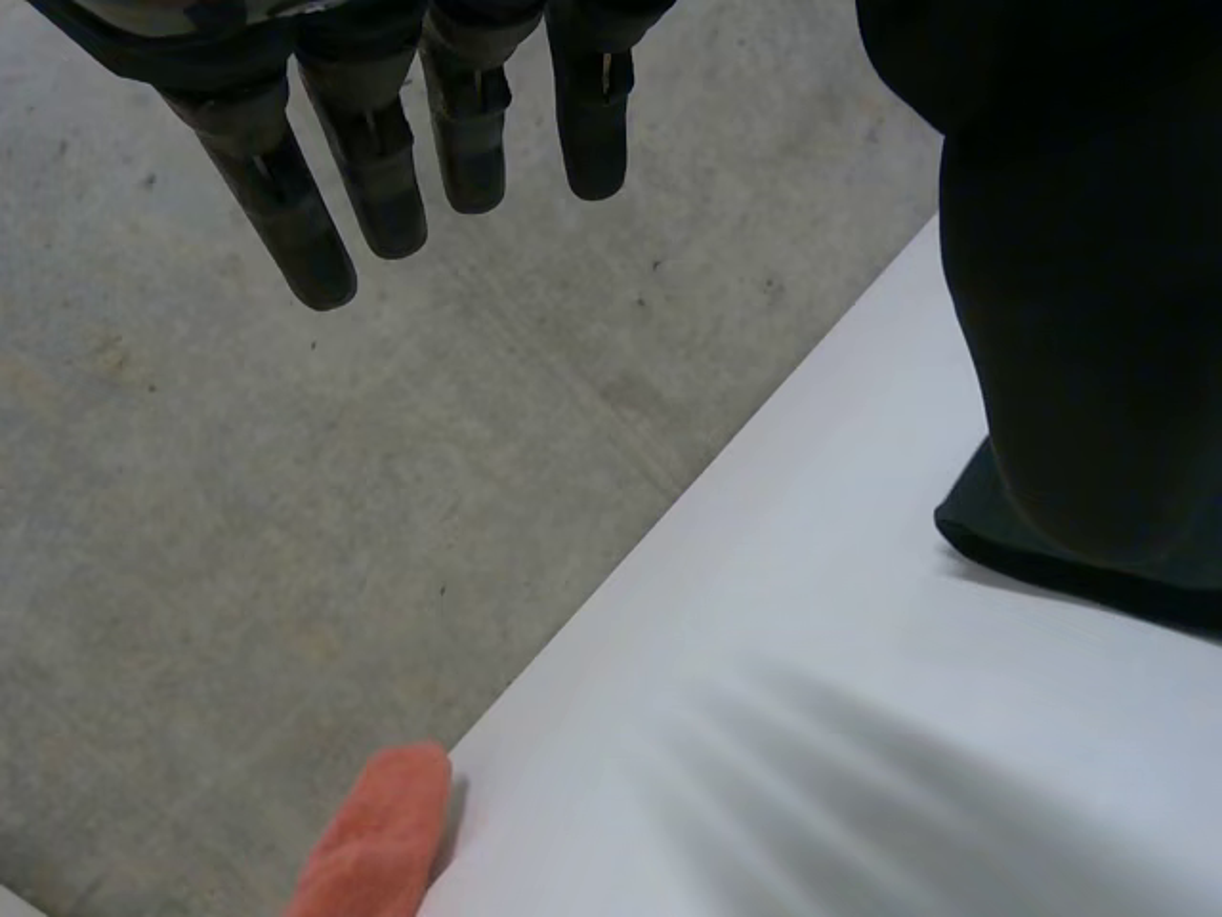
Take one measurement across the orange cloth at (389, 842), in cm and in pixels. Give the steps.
Real size ≈ 6.9 cm
Edges: (334, 819), (433, 860)
Apparent size = √((433 − 334)² + (860 − 819)²) = 107 px
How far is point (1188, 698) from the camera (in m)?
0.207
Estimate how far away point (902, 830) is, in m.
0.242
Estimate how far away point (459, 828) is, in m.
0.502
